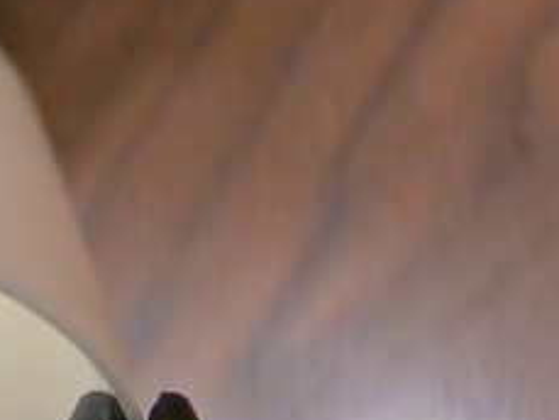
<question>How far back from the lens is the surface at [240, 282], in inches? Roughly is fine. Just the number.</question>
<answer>6</answer>
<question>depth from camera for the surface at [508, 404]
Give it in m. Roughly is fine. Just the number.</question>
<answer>0.18</answer>
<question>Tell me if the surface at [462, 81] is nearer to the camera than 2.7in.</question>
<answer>Nope.</answer>
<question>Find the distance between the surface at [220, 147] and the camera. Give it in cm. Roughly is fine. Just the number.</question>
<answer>16</answer>
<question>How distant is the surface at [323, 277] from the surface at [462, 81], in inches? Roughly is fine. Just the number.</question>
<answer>2</answer>
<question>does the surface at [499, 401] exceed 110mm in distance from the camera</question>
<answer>Yep.</answer>
